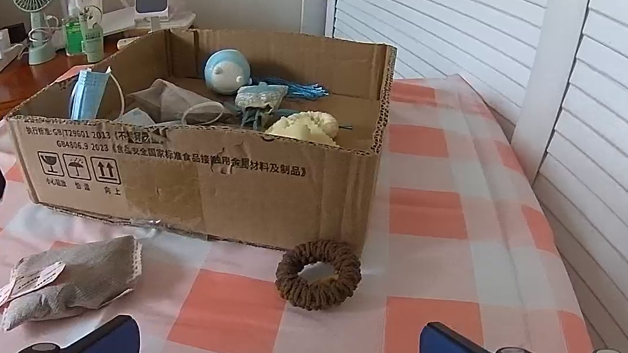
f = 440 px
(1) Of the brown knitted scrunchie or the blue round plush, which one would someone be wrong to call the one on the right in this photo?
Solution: the blue round plush
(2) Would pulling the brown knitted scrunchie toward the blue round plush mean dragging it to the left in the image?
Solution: yes
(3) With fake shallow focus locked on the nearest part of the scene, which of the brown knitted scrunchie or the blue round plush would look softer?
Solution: the blue round plush
